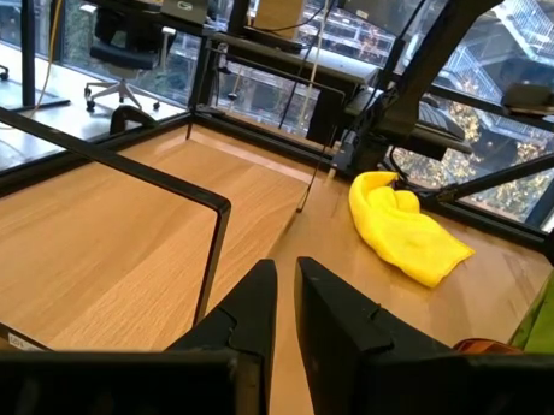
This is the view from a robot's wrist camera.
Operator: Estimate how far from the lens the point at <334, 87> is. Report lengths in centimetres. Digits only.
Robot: 112.7
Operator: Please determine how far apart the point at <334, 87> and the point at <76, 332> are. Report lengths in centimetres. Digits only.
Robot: 102.6
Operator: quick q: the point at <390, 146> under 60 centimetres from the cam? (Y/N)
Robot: N
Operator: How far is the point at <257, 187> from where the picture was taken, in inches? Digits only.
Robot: 20.1
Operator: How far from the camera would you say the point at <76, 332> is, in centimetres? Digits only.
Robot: 23.8
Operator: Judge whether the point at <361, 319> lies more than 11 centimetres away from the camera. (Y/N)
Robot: N
